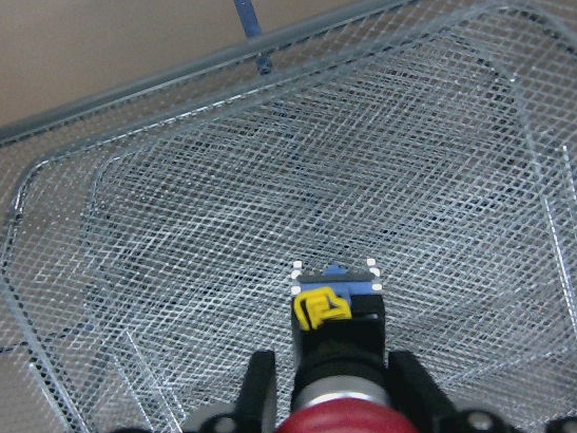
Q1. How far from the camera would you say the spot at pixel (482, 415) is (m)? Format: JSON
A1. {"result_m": 0.110}

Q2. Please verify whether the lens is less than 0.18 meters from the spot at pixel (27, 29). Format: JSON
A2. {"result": false}

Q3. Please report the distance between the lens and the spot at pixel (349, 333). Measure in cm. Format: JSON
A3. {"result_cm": 16.2}

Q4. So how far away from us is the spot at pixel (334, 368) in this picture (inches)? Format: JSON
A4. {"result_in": 5.7}

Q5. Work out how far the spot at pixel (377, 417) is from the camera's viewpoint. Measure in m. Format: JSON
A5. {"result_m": 0.113}

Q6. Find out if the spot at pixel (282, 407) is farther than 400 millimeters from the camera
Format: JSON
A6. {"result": false}

